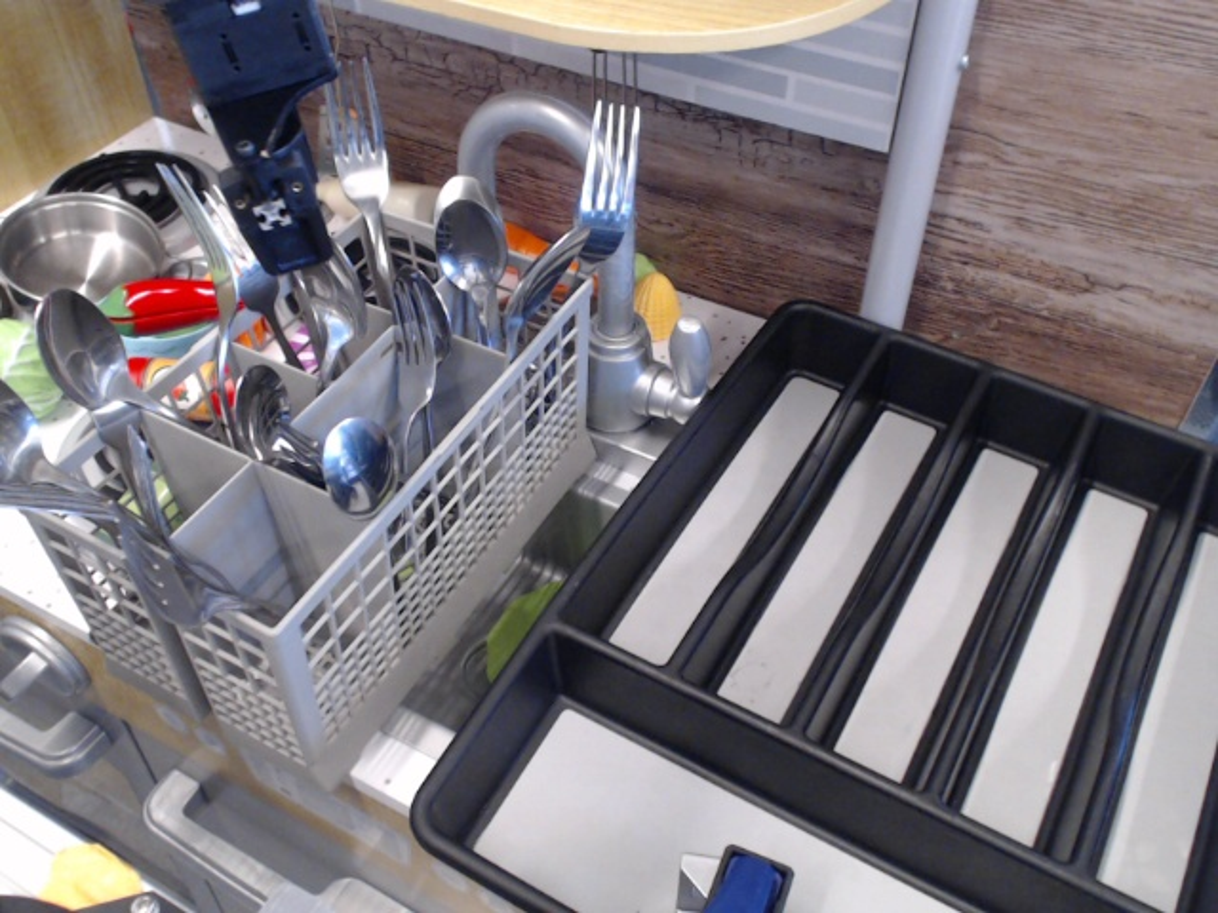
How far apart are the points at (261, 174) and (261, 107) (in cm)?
2.6
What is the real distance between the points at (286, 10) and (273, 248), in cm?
8.6
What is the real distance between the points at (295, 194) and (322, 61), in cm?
4.6
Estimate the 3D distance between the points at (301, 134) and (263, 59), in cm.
7.1
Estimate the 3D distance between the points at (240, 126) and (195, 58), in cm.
2.6
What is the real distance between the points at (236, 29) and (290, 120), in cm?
7.6
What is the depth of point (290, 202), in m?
0.405
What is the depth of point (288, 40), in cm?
38.9
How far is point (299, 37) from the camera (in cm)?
38.9
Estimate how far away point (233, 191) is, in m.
0.395
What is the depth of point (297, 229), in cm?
42.5
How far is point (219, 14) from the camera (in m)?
0.376
